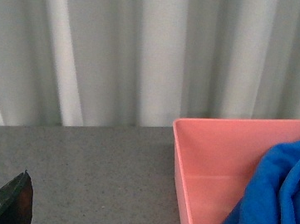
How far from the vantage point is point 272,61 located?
1.986 feet

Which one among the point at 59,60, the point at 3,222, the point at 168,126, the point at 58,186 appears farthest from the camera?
the point at 168,126

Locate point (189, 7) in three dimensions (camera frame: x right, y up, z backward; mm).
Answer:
(65, 176, -559)

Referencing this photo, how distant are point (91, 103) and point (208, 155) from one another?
25.3 cm

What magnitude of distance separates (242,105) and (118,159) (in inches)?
10.22

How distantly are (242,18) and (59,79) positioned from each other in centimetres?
34.4

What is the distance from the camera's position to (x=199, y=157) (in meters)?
0.523

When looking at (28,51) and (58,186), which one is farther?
(28,51)

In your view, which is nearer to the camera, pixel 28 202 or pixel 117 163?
pixel 28 202

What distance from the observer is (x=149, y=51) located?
597 mm

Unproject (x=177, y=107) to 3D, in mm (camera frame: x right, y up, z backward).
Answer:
(53, 9, -655)

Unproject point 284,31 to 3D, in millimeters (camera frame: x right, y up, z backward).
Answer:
(237, 142, -591)

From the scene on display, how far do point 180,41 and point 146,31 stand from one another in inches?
2.38

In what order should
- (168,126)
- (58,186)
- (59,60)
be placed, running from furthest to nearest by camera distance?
(168,126) → (59,60) → (58,186)

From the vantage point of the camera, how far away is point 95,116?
2.174ft

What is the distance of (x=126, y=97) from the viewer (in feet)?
2.203

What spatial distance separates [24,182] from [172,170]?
18.55 inches

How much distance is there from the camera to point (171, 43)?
58.7cm

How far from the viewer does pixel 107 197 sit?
492 millimetres

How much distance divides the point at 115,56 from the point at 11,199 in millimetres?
548

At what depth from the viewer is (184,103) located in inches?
25.86

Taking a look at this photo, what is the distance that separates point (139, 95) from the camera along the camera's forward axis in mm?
652

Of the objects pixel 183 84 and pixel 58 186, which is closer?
pixel 58 186
